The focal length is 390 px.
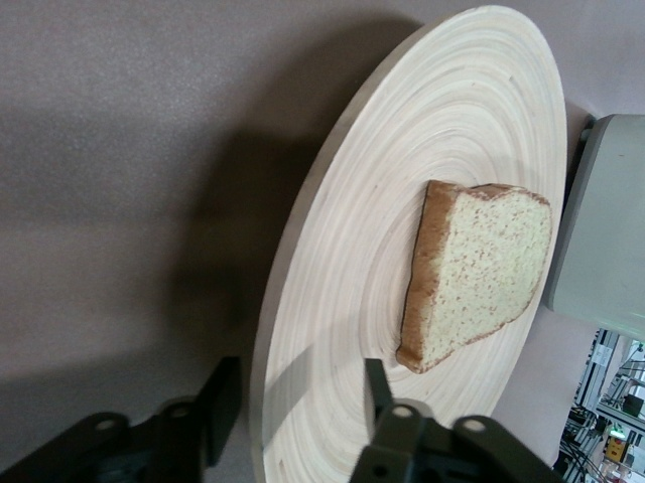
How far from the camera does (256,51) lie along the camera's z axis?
0.138 meters

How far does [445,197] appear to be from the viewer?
0.701 feet

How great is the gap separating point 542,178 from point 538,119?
0.188ft

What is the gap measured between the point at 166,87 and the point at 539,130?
0.249 metres

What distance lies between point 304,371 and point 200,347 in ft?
0.141

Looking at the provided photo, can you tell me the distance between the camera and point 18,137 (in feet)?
0.322

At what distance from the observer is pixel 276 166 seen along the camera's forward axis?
0.157m

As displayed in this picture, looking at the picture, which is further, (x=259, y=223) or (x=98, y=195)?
(x=259, y=223)

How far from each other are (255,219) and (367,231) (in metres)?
0.056

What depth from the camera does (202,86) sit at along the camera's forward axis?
128 millimetres

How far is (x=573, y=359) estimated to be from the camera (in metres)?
0.844

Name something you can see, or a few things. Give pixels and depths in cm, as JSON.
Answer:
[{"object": "plate", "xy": [443, 112], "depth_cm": 19.5}, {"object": "toast", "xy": [484, 273], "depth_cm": 25.7}]

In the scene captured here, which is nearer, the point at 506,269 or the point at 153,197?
the point at 153,197

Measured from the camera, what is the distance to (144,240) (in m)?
0.127

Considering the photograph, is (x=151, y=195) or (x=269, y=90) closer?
(x=151, y=195)

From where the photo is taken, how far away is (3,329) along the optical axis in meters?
0.106

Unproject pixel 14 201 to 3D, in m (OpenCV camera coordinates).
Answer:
(-0.081, -0.012, 0.101)

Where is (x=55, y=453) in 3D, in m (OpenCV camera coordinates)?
(-0.066, 0.051, 0.096)
